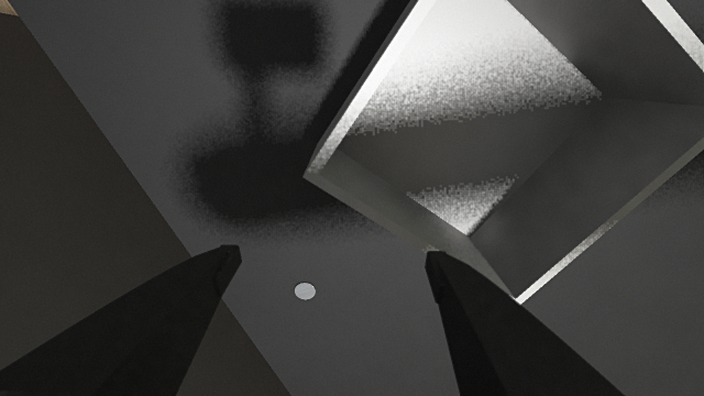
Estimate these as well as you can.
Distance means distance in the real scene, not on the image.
The distance from the spot at (136, 133) to the spot at (138, 74) is 4 cm.
As for the bin at (516, 128) and the coin at (305, 290), the farther away is the coin.
Measured from the camera, the spot at (373, 311) is 28 cm away.
Looking through the camera, the spot at (136, 133) is about 21 cm away.
Seen from the camera, the spot at (254, 220) lies at a depth of 24 cm.
